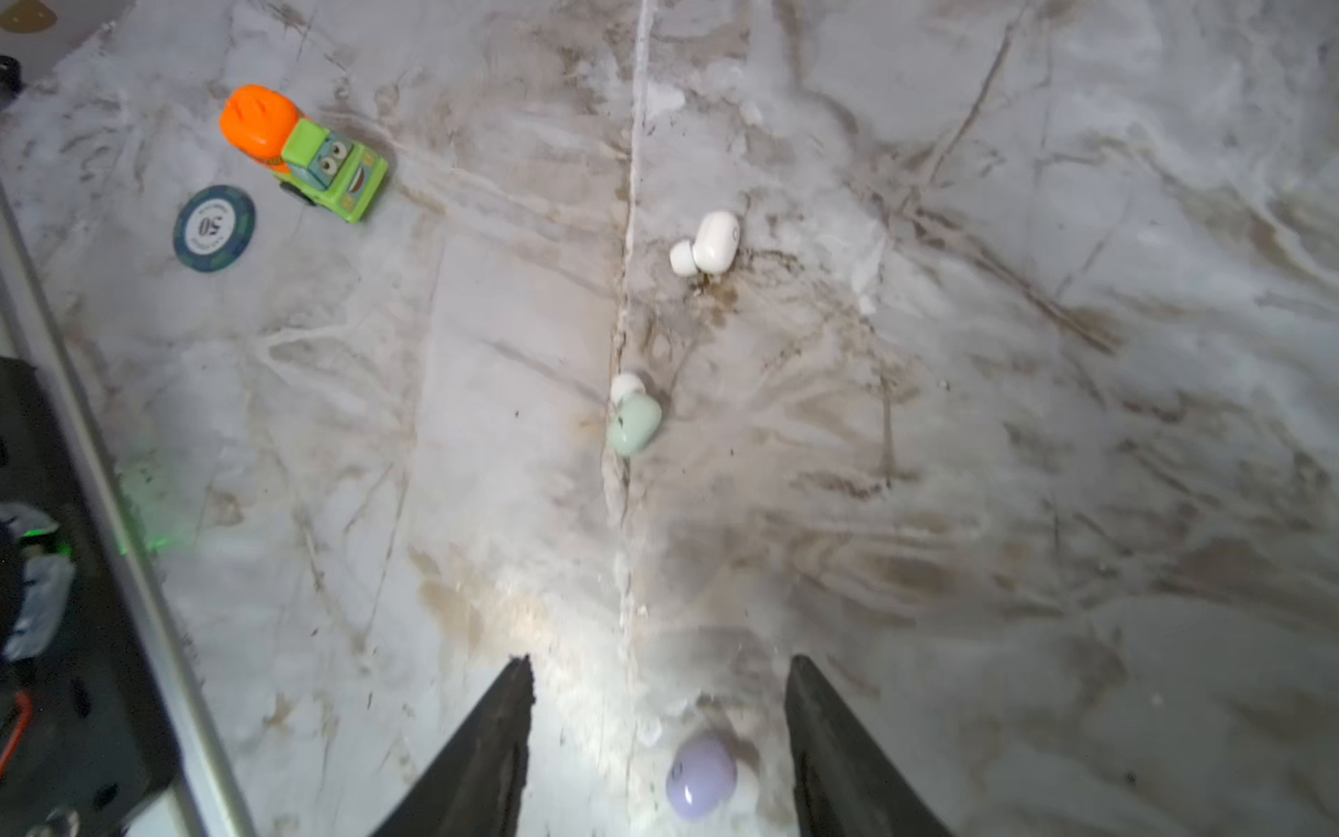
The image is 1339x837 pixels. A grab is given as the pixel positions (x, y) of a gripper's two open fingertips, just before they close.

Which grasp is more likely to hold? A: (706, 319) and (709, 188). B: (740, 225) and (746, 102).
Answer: A

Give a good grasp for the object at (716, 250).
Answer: [[704, 201], [708, 305]]

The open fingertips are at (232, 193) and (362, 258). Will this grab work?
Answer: No

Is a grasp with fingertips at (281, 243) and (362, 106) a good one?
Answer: Yes

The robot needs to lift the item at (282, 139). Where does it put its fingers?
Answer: [[297, 225], [354, 126]]

